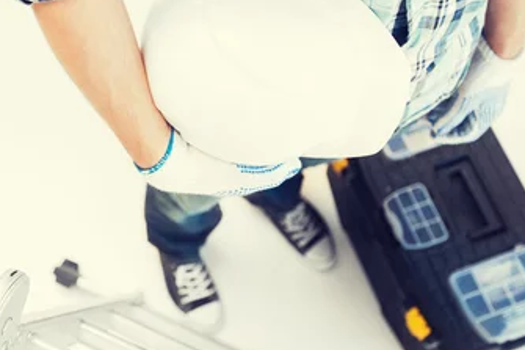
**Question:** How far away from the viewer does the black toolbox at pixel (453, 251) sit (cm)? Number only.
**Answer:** 163.4

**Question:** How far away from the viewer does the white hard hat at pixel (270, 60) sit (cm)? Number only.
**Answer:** 109.0

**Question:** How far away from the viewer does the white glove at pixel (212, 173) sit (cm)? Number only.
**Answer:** 122.5

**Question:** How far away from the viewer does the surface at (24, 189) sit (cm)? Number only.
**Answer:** 188.5

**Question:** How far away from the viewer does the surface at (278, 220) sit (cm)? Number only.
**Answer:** 182.4

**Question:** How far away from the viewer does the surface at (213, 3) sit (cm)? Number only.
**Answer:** 108.0

